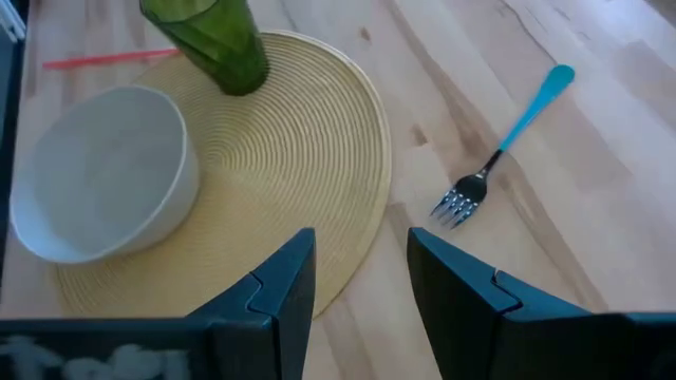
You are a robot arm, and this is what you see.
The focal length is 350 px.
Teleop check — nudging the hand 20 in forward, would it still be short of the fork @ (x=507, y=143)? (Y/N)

N

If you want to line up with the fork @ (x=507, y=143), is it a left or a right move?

I'm going with right.

